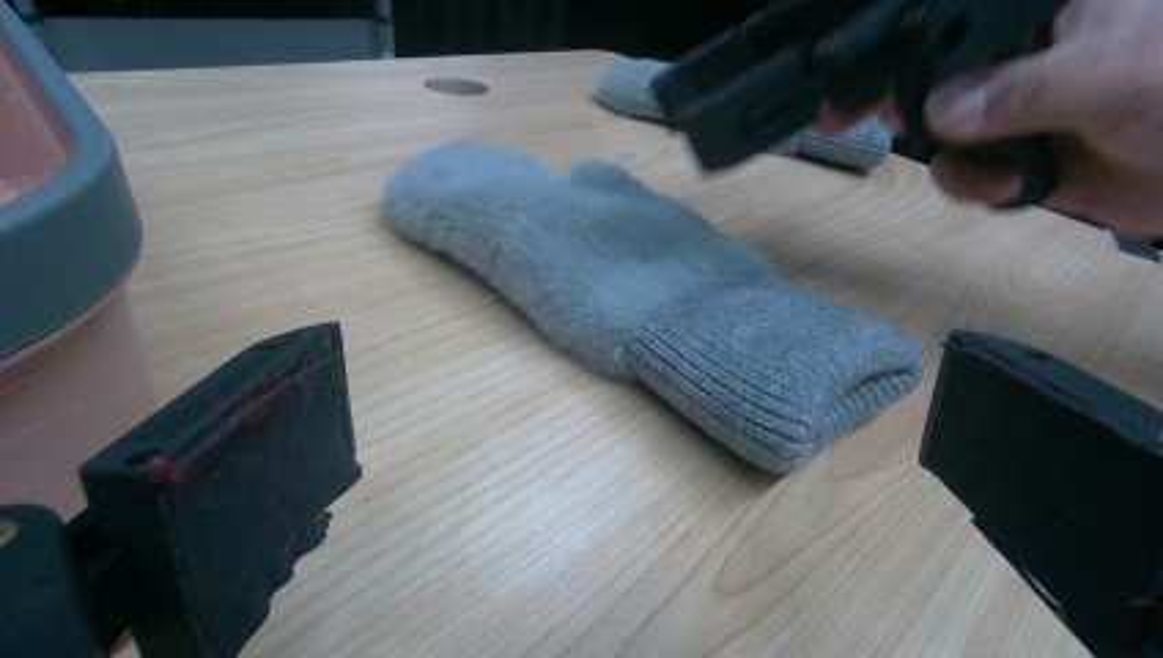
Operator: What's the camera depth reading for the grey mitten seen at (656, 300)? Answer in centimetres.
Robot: About 20.3 centimeters
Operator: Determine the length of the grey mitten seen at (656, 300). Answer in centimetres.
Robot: About 20.8 centimeters
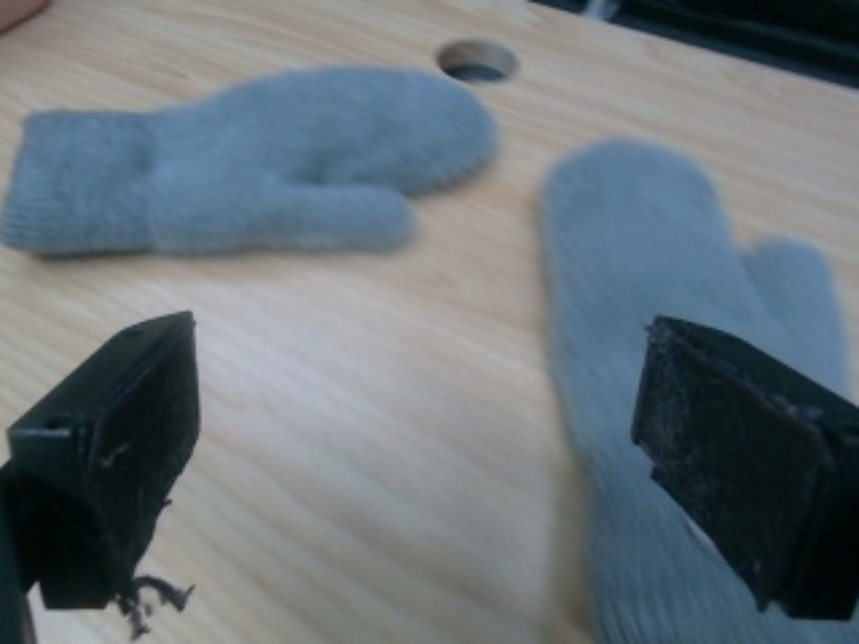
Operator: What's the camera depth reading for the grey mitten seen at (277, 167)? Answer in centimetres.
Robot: About 26.0 centimeters
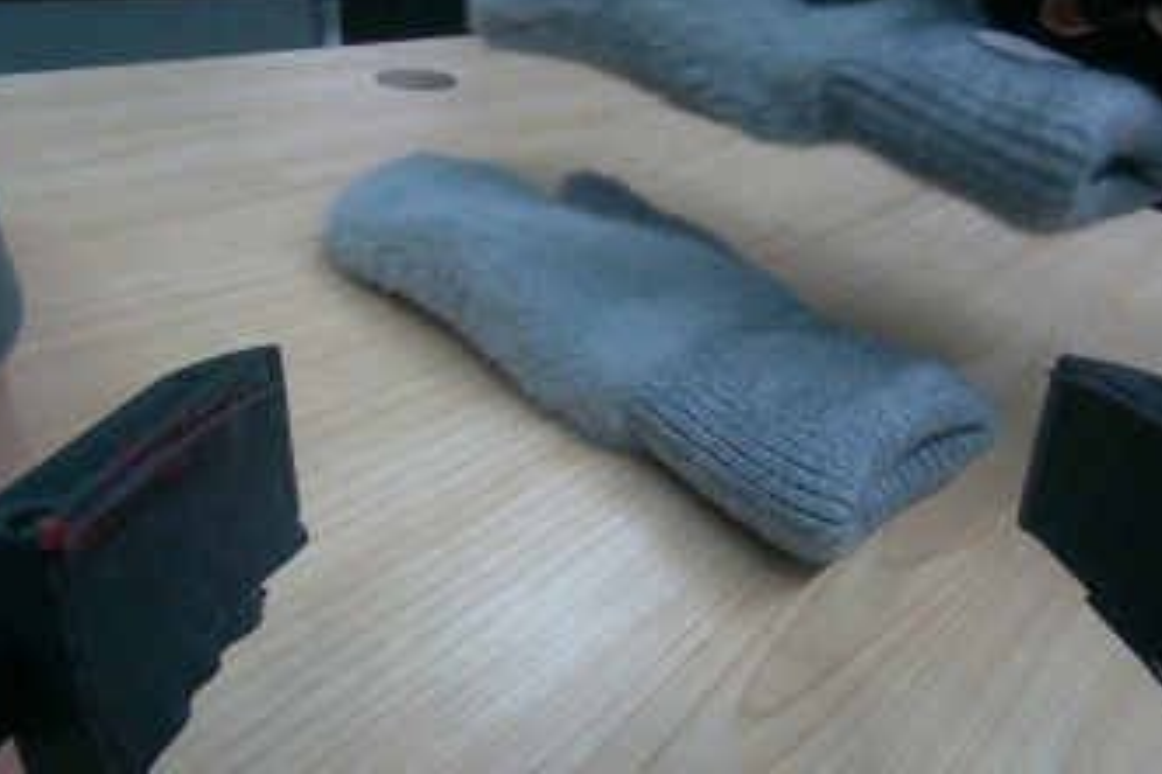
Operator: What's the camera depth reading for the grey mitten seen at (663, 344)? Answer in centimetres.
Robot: About 21.1 centimeters
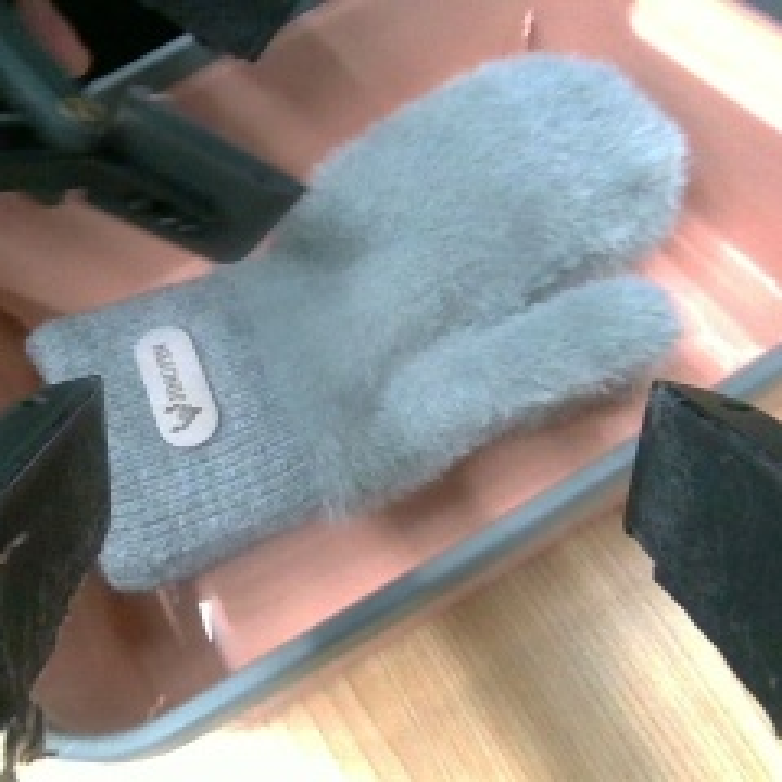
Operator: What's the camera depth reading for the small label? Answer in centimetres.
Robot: About 19.6 centimeters
